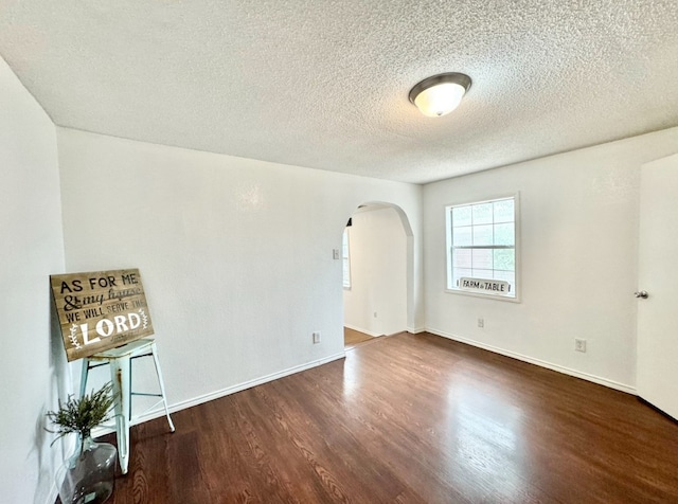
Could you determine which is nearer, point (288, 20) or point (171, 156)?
point (288, 20)

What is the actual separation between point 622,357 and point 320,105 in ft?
11.1

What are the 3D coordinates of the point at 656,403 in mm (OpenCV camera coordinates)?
(2535, 1215, 2236)

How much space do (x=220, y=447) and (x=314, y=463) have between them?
27.4 inches

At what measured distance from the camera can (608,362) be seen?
8.64 ft

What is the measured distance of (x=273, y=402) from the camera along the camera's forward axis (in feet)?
8.27

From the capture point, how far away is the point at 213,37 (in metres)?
1.18

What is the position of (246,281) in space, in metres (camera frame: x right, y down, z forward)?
(-0.92, 0.29, 2.79)

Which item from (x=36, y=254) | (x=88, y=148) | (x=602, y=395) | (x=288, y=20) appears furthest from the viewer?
(x=602, y=395)

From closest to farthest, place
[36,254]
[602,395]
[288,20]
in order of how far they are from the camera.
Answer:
1. [288,20]
2. [36,254]
3. [602,395]

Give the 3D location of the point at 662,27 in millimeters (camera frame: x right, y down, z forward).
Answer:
(1346, -936, 1164)

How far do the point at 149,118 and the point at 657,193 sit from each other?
12.6ft

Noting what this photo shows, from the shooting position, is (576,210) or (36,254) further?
(576,210)

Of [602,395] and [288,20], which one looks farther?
[602,395]

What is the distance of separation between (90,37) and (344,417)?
2720mm

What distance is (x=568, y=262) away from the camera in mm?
2873

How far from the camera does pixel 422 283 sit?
435cm

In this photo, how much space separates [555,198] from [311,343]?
3.06 meters

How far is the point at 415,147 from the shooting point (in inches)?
103

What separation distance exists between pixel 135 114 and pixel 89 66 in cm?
51

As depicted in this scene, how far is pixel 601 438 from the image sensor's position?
195cm

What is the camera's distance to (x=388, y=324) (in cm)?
504

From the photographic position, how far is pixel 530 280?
317 centimetres
